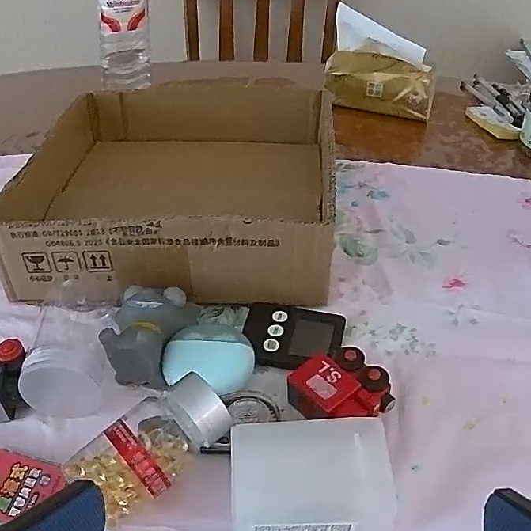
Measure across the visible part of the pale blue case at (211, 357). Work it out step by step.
Real span ≈ 5.9 cm
Opposite edges: (165, 347), (254, 366)
Span in the image = sqrt((254 - 165)^2 + (366 - 347)^2) = 91 px
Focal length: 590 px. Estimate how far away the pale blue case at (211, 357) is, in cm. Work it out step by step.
Depth = focal length * real span / span in the image = 590 * 5.9 / 91 = 38.3 cm
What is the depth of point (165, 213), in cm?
48.4
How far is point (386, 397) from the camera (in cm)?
35.9
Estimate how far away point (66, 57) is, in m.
1.346
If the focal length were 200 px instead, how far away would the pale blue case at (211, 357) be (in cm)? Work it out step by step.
Depth = focal length * real span / span in the image = 200 * 5.9 / 91 = 13.0 cm
